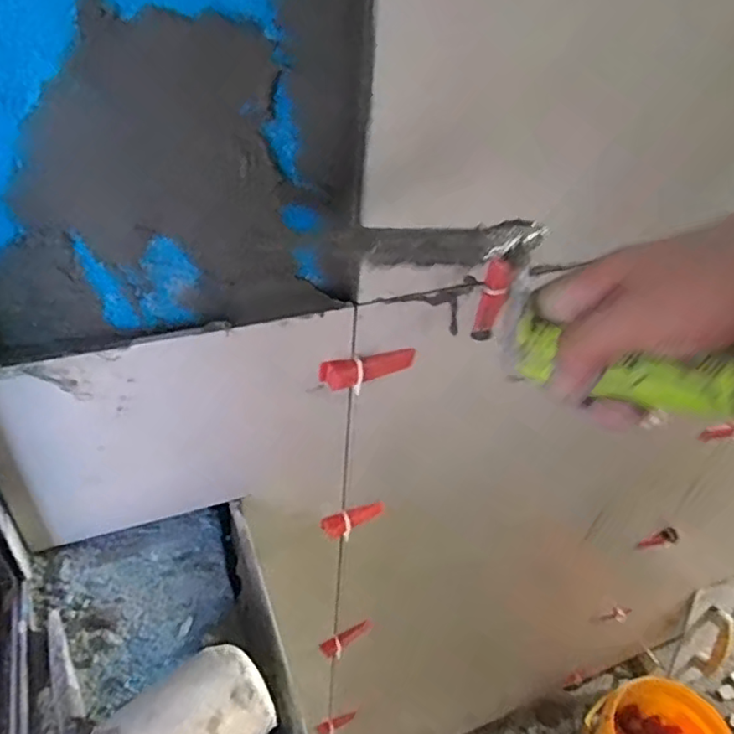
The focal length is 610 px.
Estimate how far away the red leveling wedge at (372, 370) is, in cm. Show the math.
Edge pixels: (318, 377), (414, 361)
Actual size ≈ 8.2 cm
Size in the image = √((414 − 318)² + (377 − 361)²) = 97 px
Distance = focal length × actual size ÷ size in the image = 610 × 8.2 ÷ 97 = 51.6 cm
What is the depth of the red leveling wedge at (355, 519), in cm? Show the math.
Edge pixels: (321, 529), (384, 506)
Actual size ≈ 7.2 cm
Size in the image = √((384 − 321)² + (529 − 506)²) = 67 px
Distance = focal length × actual size ÷ size in the image = 610 × 7.2 ÷ 67 = 65.6 cm
